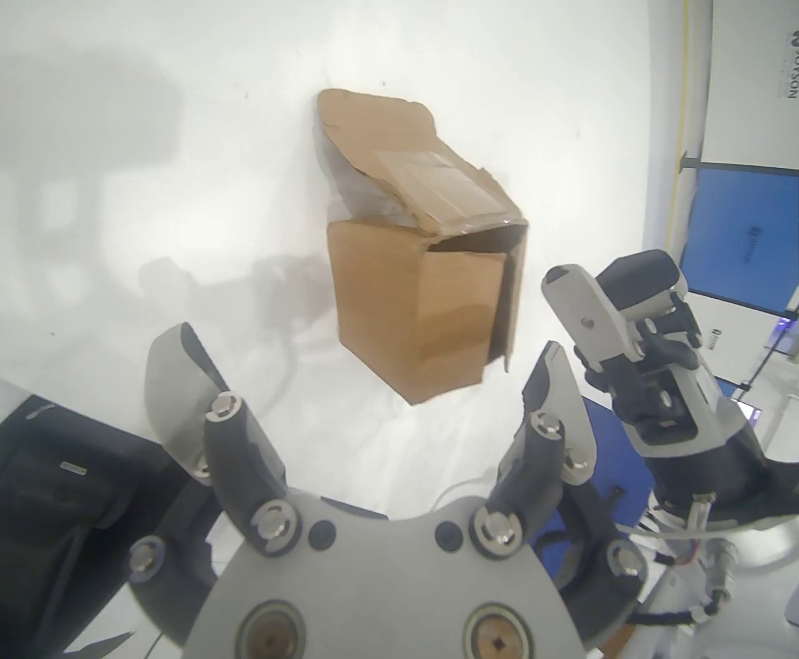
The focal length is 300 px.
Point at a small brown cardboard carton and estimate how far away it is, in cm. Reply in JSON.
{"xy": [428, 282], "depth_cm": 12.3}
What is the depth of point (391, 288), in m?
0.14
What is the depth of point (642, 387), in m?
0.14
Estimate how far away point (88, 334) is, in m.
0.12
